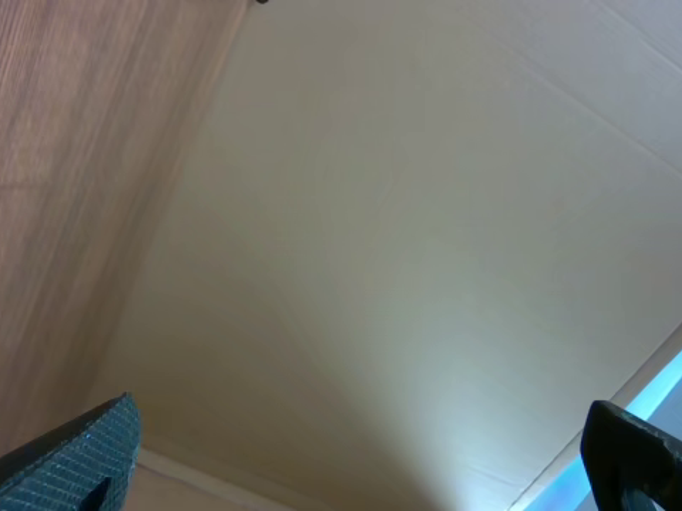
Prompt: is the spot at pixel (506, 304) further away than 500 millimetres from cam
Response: yes

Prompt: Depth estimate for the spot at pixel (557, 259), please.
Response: around 62.4 centimetres

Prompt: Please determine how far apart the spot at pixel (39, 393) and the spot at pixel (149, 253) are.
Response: around 21.2 centimetres

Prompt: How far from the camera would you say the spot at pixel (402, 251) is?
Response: around 62.4 centimetres

